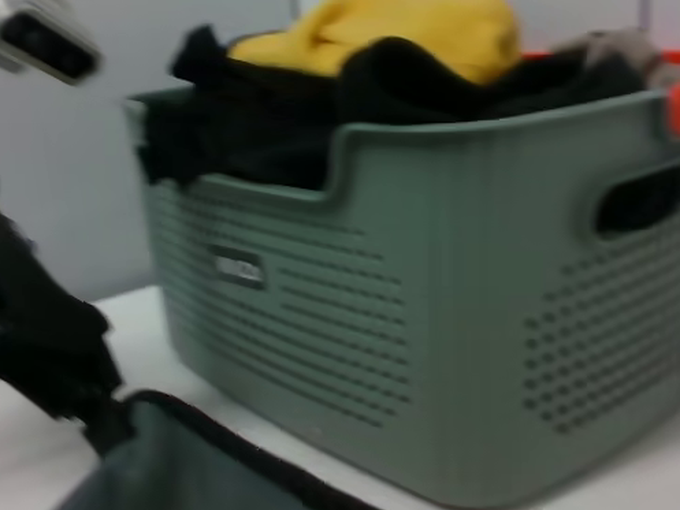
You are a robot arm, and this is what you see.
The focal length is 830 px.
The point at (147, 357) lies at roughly 63.5 cm from the camera.
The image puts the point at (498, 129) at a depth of 33.8 cm.
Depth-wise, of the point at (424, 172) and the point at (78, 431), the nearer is the point at (424, 172).
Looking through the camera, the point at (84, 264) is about 77.2 cm away.
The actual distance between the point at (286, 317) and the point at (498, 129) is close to 17.9 cm.
